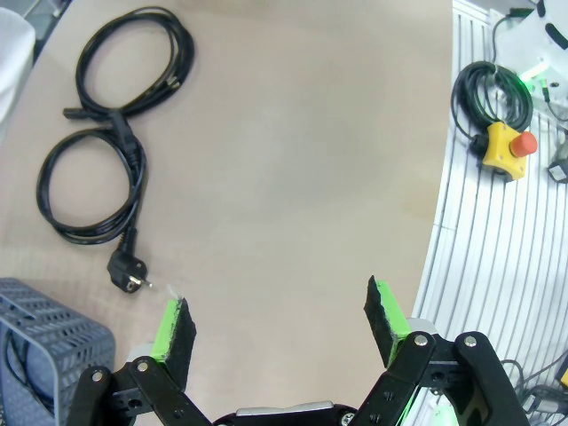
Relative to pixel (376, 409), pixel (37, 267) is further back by twenty-five centimetres.
